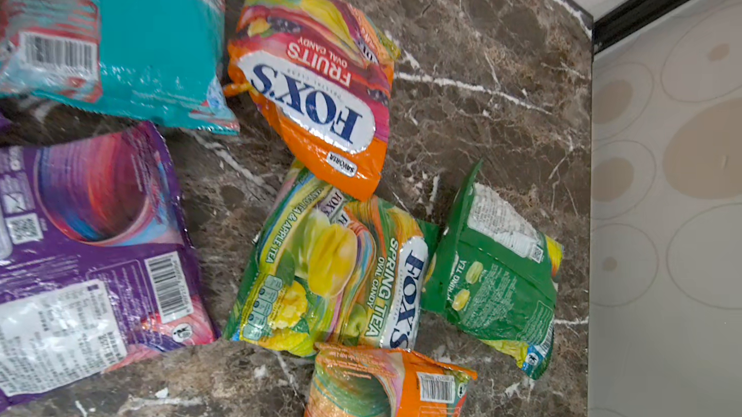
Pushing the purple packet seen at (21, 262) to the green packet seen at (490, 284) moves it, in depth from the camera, farther
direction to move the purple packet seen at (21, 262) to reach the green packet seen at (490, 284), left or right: right
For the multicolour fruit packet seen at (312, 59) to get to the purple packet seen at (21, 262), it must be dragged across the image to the left.
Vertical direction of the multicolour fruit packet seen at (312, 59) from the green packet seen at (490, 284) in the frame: up
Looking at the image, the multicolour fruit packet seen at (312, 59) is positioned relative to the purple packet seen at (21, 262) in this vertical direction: up.
